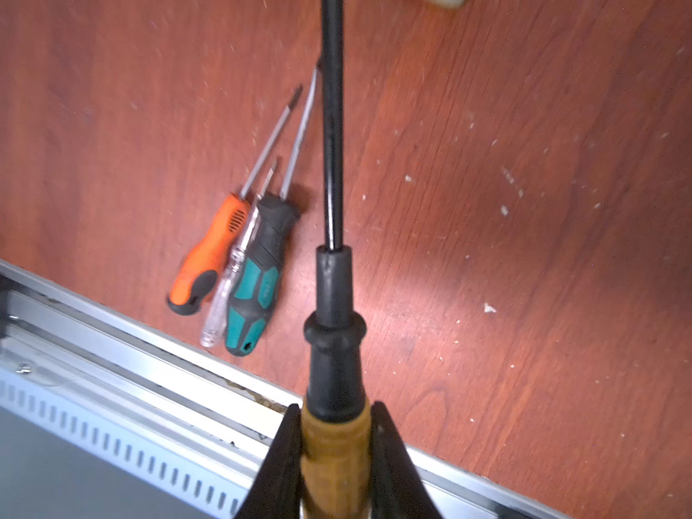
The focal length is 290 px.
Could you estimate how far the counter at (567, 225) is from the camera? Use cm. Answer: roughly 16.4 centimeters
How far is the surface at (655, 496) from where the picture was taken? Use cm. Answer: roughly 18.5 centimeters
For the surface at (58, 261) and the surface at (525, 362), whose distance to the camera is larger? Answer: the surface at (58, 261)
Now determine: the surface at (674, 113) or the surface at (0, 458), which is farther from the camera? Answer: the surface at (0, 458)
